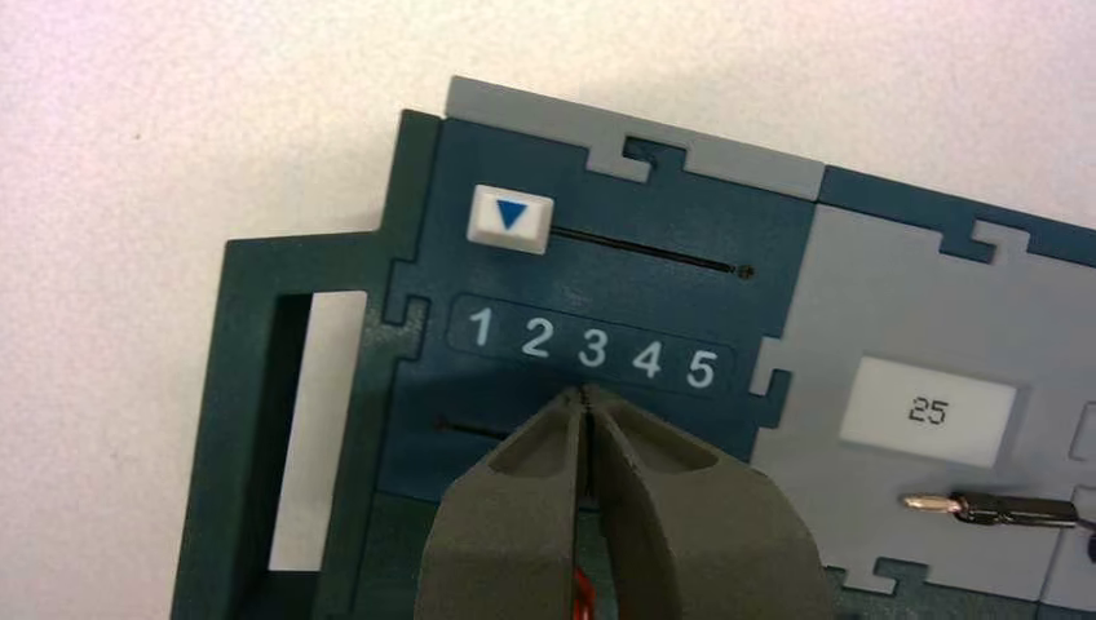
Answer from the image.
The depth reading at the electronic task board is 0.154 metres.
